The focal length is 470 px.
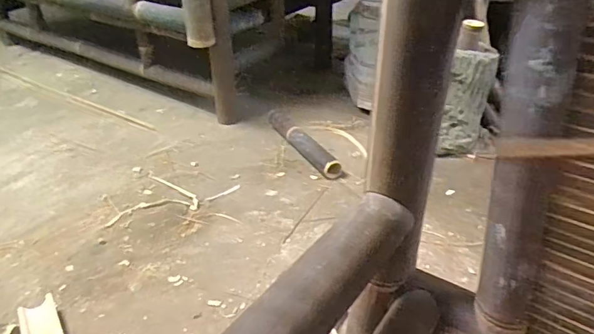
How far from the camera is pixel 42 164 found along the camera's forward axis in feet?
4.72

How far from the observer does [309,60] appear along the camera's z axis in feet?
6.63

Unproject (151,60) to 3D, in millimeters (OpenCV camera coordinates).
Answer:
(-558, -409, 1783)

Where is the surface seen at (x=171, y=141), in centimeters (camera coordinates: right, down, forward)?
(-42.6, -8.6, 158.8)

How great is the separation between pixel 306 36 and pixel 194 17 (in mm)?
609

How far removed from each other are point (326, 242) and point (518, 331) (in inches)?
9.61

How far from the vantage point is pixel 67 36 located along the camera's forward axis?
2.33m

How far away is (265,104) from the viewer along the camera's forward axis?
6.145 feet

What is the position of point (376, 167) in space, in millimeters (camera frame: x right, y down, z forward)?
(84, 0, 494)

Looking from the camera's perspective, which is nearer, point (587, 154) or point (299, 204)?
point (587, 154)

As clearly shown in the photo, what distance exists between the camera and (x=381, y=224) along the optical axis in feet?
1.55

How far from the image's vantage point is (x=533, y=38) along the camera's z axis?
36.4 cm

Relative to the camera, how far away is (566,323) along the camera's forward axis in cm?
47.6

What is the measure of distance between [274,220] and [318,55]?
1.03 m

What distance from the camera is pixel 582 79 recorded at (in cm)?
36.2

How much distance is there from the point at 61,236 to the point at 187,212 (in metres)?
0.31

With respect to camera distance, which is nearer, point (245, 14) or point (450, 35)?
point (450, 35)

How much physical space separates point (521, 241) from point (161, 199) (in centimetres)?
105.5

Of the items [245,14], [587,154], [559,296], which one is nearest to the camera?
[587,154]

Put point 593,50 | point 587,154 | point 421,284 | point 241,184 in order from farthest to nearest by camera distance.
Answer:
point 241,184 → point 421,284 → point 587,154 → point 593,50

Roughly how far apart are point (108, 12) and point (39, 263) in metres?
1.53

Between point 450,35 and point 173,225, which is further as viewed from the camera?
point 173,225

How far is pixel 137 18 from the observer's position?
5.318 ft
